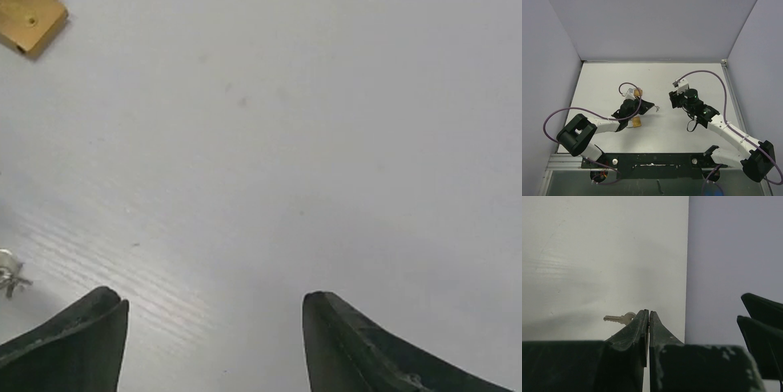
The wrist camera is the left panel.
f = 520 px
How far is the brass padlock at 20,14 from my fingertips?
0.318 metres
